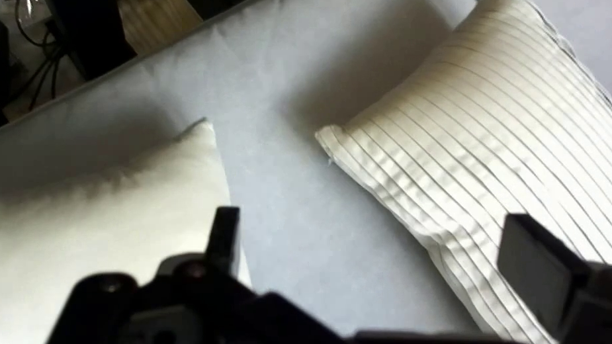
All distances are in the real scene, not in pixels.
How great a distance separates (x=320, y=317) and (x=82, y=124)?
0.32 m

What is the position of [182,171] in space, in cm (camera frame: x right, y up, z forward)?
(-10.5, 0.0, 40.4)

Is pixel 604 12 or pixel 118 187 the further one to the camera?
pixel 604 12

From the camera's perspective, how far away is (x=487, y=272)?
458 millimetres

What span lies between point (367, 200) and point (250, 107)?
16.5 centimetres

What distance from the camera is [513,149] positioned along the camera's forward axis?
0.45 metres

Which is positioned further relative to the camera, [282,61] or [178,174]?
[282,61]

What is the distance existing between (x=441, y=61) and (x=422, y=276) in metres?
0.23

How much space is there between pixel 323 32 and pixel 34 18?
0.53 metres

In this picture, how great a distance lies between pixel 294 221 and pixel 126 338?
0.42 m

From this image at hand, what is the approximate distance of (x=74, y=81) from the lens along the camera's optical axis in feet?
2.59

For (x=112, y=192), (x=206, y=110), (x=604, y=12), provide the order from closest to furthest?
(x=112, y=192) < (x=206, y=110) < (x=604, y=12)

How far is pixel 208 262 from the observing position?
0.12 meters

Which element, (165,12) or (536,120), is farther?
(165,12)

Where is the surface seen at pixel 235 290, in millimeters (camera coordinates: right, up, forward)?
(-15, -26, 106)

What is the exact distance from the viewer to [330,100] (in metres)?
0.56

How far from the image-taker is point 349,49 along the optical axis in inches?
22.92

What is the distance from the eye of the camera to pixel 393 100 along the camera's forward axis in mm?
489

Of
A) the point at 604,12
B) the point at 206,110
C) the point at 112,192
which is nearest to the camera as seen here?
the point at 112,192

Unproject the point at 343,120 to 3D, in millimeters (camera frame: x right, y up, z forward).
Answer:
(41, 58, 557)

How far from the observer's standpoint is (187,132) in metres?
0.43

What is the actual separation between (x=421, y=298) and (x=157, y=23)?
2.089 ft

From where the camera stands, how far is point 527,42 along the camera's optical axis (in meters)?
0.50
